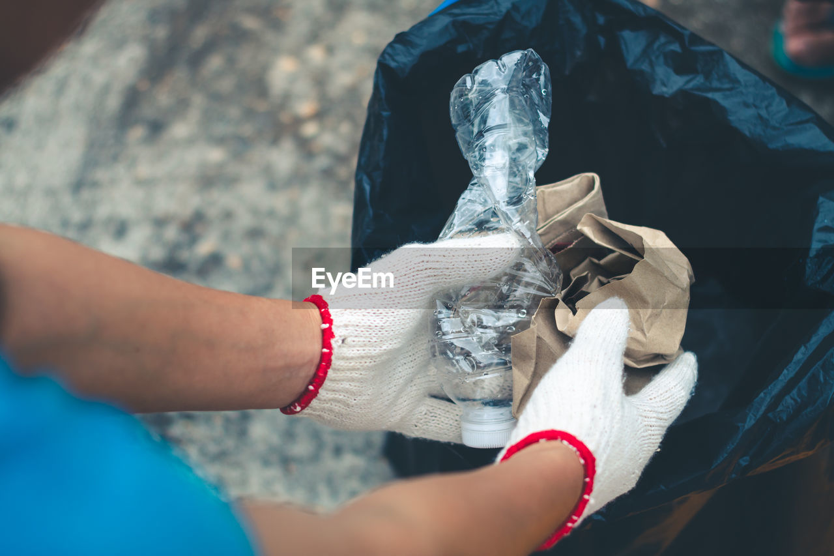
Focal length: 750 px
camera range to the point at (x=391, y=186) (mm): 491
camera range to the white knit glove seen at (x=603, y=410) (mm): 366
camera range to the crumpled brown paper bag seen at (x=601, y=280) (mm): 458
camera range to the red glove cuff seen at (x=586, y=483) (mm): 348
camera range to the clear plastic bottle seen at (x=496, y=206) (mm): 449
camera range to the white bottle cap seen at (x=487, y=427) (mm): 422
